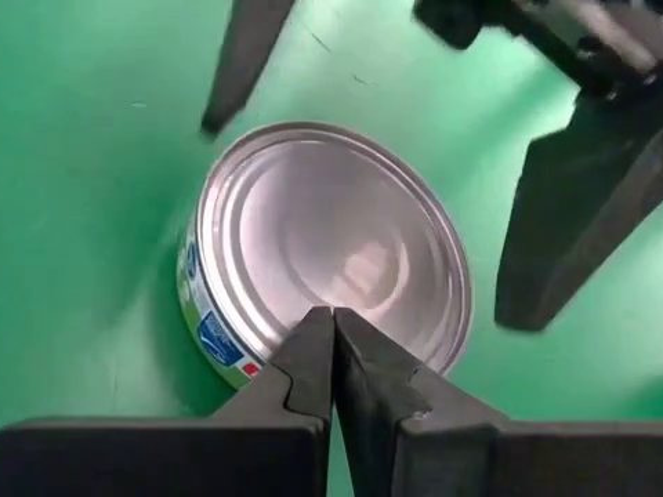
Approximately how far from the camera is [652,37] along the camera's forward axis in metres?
0.122

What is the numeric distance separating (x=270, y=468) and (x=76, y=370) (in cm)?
9.1

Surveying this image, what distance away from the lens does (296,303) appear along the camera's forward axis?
10.3cm

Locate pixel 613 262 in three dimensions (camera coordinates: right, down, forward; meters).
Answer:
(0.144, 0.007, 0.240)

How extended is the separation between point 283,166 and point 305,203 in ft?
0.039

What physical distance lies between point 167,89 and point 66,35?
1.39 inches

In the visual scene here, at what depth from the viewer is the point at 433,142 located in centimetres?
20.8

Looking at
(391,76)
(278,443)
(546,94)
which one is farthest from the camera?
(546,94)

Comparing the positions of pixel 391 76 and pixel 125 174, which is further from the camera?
pixel 391 76

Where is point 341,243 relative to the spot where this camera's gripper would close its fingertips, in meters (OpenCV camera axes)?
(0.002, -0.021, 0.008)

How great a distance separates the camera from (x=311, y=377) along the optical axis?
6.8cm

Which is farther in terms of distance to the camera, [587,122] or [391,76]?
[391,76]

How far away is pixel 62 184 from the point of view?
119 mm

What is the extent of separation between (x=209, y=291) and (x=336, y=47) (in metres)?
0.150

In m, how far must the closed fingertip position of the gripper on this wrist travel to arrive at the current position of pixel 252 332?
0.023

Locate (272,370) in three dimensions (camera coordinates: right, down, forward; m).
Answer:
(-0.009, 0.019, 0.070)

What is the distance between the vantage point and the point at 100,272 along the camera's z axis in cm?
11.5

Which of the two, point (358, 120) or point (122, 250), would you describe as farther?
point (358, 120)

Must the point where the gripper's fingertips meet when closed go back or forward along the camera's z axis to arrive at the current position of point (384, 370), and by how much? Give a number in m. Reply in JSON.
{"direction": "back", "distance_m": 0.038}

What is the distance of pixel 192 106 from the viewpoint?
0.496 feet

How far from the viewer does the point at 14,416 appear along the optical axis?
0.094 meters

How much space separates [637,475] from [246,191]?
91 mm

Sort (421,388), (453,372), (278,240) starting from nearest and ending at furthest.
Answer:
(421,388), (278,240), (453,372)

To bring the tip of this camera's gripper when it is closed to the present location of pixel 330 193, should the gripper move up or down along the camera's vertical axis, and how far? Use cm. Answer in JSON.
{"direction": "up", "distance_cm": 3.5}

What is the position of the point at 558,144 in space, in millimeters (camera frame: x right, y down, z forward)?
(61, -28, 125)

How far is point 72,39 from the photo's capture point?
13.9cm

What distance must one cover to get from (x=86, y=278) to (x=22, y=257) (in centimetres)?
1.6
